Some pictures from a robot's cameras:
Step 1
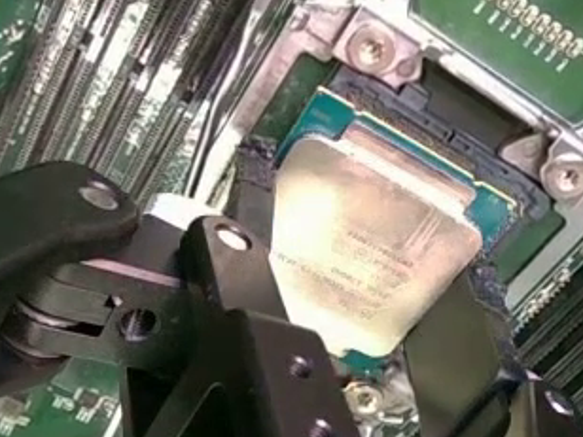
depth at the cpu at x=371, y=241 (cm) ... 14.7
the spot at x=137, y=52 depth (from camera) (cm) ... 14.3
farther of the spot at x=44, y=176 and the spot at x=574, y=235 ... spot at x=574, y=235
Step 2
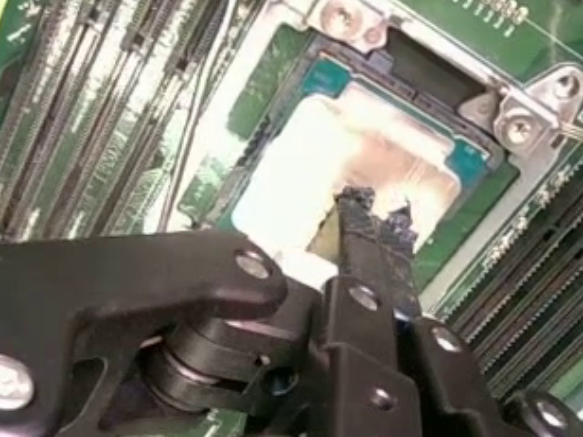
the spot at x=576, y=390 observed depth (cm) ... 20.8
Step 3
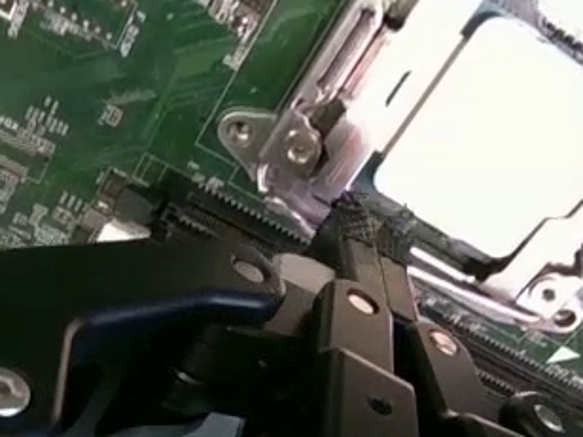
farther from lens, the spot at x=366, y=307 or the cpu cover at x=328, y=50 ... cpu cover at x=328, y=50
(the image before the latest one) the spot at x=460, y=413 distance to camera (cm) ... 10.1
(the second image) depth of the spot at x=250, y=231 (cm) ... 18.0
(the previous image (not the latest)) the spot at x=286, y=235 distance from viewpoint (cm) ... 18.0
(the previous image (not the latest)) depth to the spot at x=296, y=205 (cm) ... 17.6
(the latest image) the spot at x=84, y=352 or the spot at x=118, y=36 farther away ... spot at x=118, y=36
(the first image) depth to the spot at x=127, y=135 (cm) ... 15.1
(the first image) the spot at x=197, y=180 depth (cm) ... 15.5
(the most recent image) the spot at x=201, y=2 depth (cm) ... 15.6
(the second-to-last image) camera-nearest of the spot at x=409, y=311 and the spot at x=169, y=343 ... spot at x=169, y=343
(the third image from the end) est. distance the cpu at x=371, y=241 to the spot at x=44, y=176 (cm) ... 6.6
